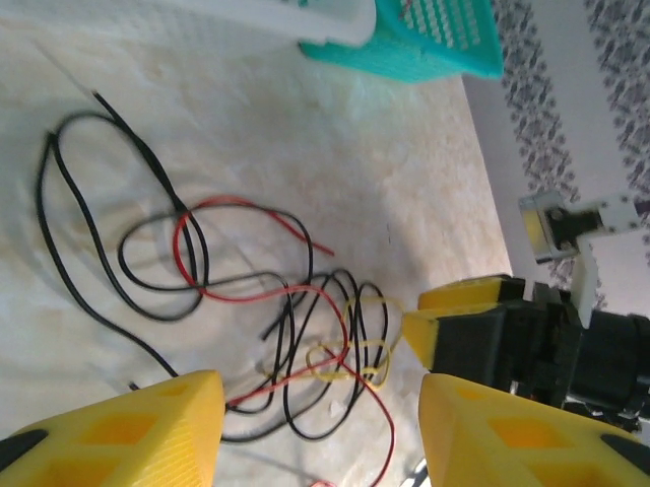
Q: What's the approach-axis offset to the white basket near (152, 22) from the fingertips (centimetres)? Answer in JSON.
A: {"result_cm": 17.8}
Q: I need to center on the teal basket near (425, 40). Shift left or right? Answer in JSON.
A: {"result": "right"}
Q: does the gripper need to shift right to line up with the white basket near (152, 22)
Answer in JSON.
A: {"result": false}
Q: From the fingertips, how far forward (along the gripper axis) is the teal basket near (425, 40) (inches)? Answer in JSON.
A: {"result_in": 11.2}
